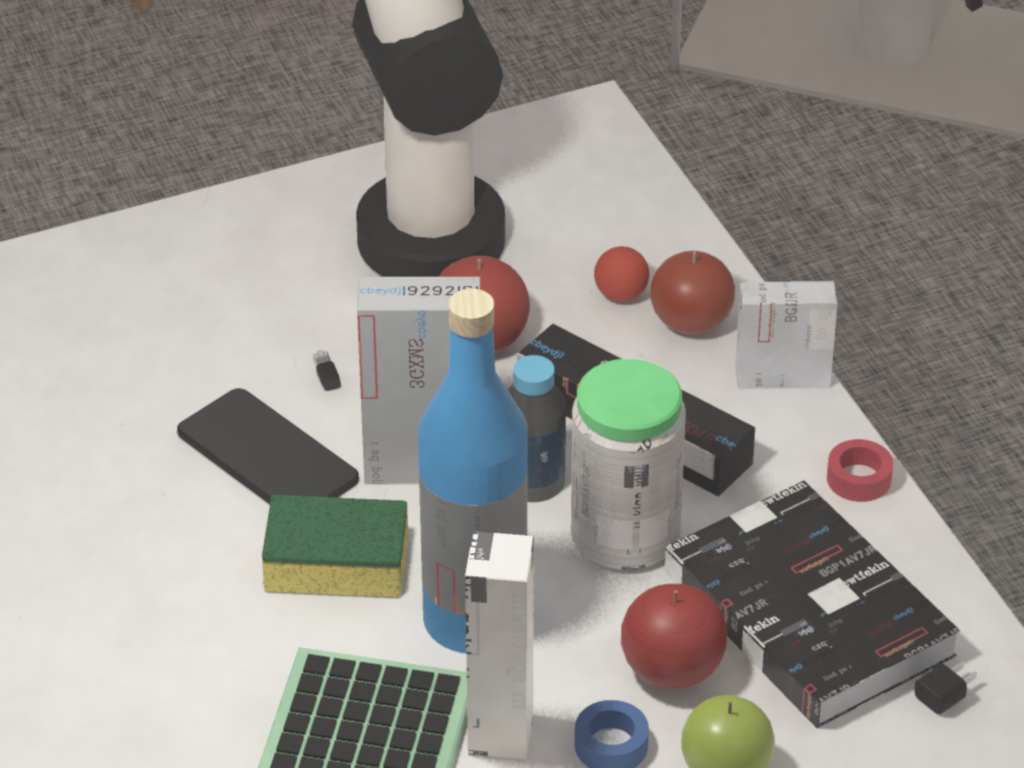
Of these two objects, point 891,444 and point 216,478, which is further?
point 891,444

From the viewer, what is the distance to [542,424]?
245.0cm

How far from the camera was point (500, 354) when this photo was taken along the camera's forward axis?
2.627 meters

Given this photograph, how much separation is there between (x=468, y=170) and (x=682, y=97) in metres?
1.439

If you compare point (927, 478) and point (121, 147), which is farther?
point (121, 147)

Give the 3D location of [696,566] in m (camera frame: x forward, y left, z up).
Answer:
(2.415, -0.134, -0.133)

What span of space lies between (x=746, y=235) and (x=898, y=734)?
1.594 m

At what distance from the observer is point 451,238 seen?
2678mm

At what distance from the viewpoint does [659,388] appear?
7.811 ft

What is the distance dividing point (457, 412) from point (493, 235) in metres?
0.456

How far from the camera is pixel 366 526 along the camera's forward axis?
2431 mm

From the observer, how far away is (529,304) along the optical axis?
2.610 m

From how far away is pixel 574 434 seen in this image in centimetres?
239.2

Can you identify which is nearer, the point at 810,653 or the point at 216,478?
the point at 810,653

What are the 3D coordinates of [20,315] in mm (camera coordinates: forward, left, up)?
(2662, 394, 55)

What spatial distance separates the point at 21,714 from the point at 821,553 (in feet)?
1.931

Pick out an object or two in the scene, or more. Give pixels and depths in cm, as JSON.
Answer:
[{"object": "plug", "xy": [326, 371], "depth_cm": 259.4}, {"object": "phone", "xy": [265, 449], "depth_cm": 253.4}]

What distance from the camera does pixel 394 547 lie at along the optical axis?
241.5 centimetres
